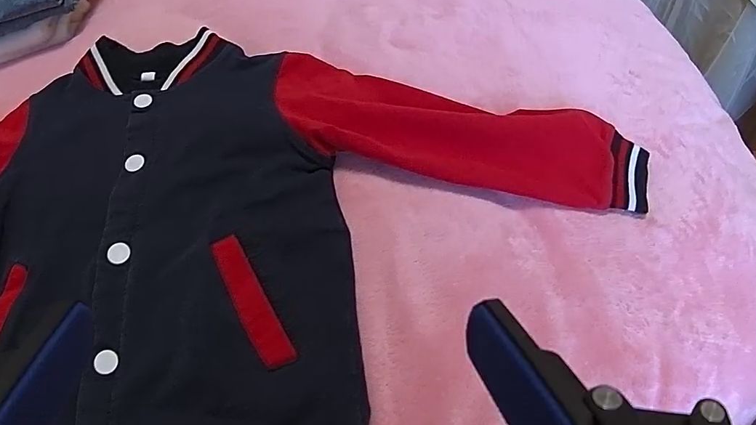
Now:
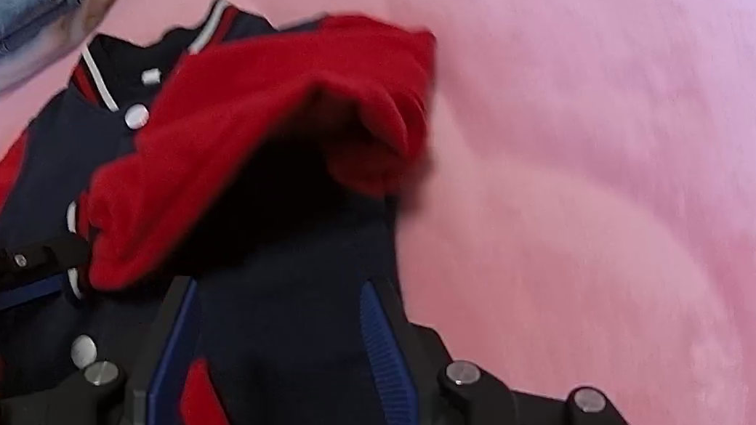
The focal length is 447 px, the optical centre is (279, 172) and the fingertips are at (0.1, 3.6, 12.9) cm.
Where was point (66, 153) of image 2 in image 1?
[74, 122]
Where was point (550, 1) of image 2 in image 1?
[432, 60]
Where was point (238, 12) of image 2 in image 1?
[219, 40]
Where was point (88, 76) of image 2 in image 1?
[94, 67]
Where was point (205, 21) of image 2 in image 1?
[193, 42]
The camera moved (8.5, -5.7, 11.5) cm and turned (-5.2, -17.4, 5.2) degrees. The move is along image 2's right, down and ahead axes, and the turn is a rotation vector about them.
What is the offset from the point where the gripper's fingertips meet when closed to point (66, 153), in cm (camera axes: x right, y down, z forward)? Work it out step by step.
Same point in image 1: (74, 122)
Lens distortion: noticeable, but triangulation still works here
With the camera's turn undone = (74, 122) rotated by (5.2, 17.4, -5.2) degrees = (216, 98)
Disparity in x = 216 - 66 = 150 px
Pixels from centre = 216 - 279 = -63 px
Depth = (focal length * move right - pixels from centre * move ahead) / disparity = (447 * 8.5 - (-63) * 11.5) / 150 = (3799.5 - (-724.5)) / 150 = 4524 / 150 = 30.2 cm
Right of the camera: about -15.8 cm
Down from the camera: about -1.3 cm
From the fingertips = (right, down, depth) - fingertips = (-15.8, -1.3, 30.2) - (0.1, 3.6, 12.9) = (-15.9, -4.9, 17.3) cm
Between the fingers? no
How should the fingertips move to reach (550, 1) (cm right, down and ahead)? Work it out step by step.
Same point in image 1: (432, 60)
Lens distortion: too large to triangulate
Depth by eye: about 20.0 cm
Right of the camera: about 14.9 cm
Down from the camera: about -9.4 cm
From the fingertips = (right, down, depth) - fingertips = (14.9, -9.4, 20.0) - (0.1, 3.6, 12.9) = (14.8, -13.0, 7.1) cm
Between the fingers? no
